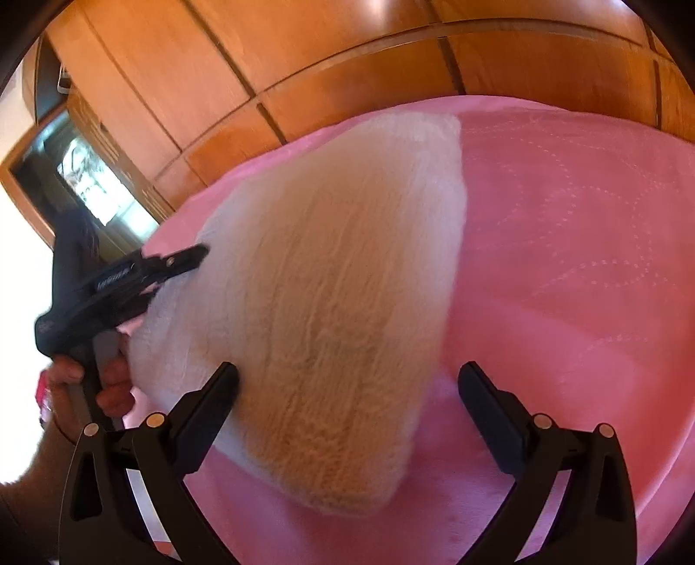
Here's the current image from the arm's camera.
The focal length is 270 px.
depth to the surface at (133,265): 15 cm
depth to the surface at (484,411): 8 cm
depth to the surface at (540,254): 13 cm
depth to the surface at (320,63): 36 cm
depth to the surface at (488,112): 23 cm
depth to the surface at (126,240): 237 cm
